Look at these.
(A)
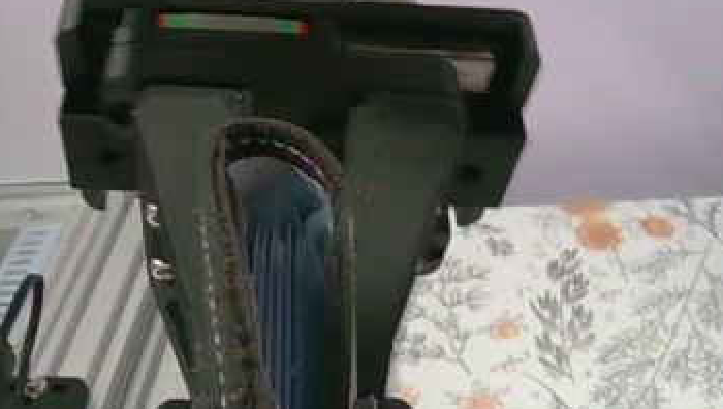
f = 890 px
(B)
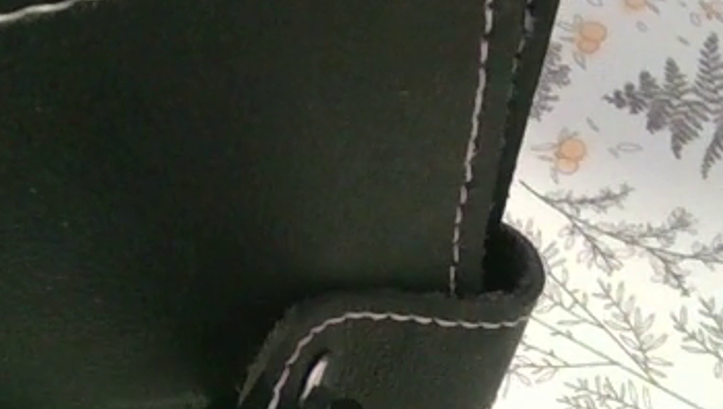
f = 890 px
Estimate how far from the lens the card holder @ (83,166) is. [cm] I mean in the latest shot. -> 6.9 centimeters.
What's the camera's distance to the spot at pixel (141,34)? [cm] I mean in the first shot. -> 16.8 centimeters.
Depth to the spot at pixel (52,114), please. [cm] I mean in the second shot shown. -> 6.5 centimeters.
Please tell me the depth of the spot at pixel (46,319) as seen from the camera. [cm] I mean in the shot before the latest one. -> 62.1 centimeters.
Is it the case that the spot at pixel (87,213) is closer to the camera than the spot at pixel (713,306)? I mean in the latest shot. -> Yes.
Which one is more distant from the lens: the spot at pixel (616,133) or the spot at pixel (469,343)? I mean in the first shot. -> The spot at pixel (616,133).
